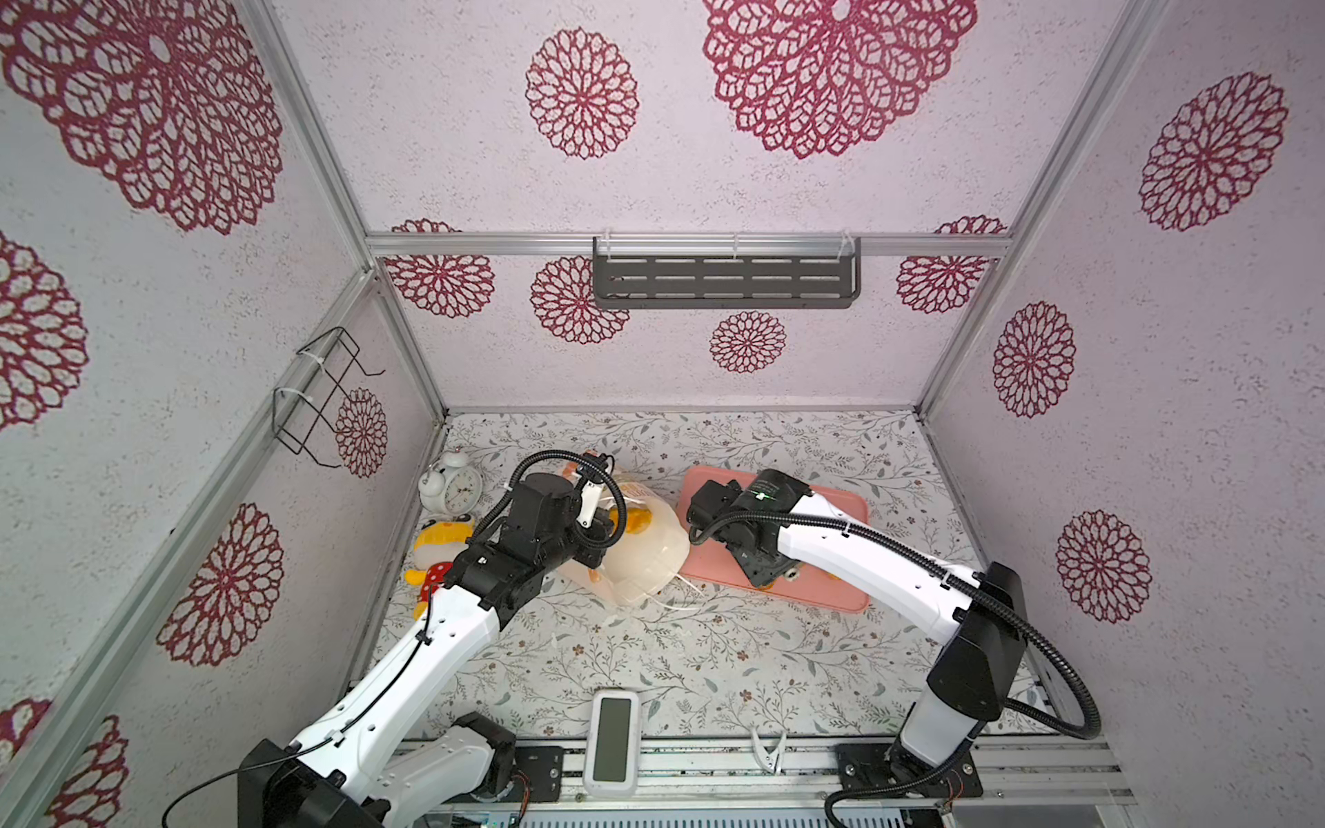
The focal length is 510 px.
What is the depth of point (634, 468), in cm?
113.8
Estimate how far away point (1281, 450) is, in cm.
56.4
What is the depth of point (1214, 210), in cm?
62.9
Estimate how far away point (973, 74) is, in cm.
76.3
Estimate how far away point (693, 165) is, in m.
0.86
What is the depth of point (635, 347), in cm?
115.6
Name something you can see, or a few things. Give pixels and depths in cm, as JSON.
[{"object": "white alarm clock", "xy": [454, 488], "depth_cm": 99.9}, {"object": "white digital timer", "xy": [611, 767], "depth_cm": 72.4}, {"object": "white plastic clip", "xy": [770, 762], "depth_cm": 75.3}]
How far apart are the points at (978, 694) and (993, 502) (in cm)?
72.7
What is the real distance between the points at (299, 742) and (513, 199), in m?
0.84
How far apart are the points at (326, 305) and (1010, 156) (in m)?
1.17
